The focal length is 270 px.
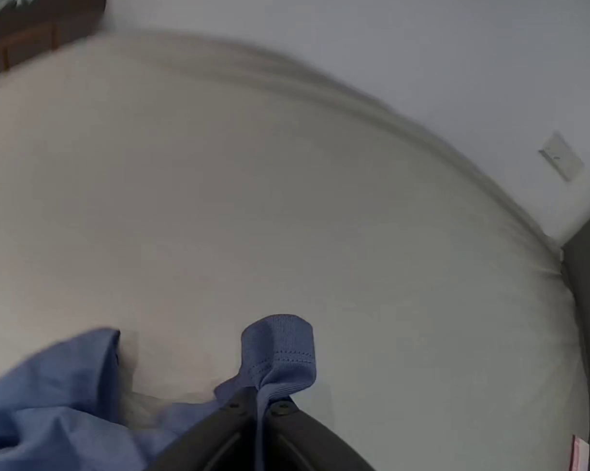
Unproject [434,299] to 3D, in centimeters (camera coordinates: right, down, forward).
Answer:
(18.5, 7.8, 32.6)

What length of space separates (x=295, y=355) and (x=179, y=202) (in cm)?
26.7

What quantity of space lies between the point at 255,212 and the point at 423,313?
0.788ft

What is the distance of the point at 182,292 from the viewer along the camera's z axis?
0.237m

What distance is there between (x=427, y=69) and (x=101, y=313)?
0.972 metres

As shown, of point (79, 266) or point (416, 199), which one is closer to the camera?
point (79, 266)

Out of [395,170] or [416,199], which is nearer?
[416,199]

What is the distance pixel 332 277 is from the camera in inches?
11.78

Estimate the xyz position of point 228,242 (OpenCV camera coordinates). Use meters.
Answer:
(-0.071, 0.007, 0.290)

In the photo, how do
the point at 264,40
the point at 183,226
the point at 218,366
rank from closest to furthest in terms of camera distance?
the point at 218,366, the point at 183,226, the point at 264,40

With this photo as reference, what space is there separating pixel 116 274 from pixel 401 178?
1.651ft

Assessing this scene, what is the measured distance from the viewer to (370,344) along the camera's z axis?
0.257m

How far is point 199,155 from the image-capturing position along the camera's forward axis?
382mm

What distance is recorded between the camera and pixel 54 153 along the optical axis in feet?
1.034

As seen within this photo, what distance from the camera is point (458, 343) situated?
0.289 metres

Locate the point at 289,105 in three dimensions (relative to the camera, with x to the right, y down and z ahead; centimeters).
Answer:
(-0.7, -30.8, 60.5)

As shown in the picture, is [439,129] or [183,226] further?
[439,129]

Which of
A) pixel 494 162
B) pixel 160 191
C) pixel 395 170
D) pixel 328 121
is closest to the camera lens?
pixel 160 191

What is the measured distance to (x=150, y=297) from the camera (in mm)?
223

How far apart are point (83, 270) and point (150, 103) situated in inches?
16.12

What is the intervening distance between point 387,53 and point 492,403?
2.978 feet

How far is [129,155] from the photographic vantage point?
348mm

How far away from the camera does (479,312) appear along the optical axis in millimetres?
339
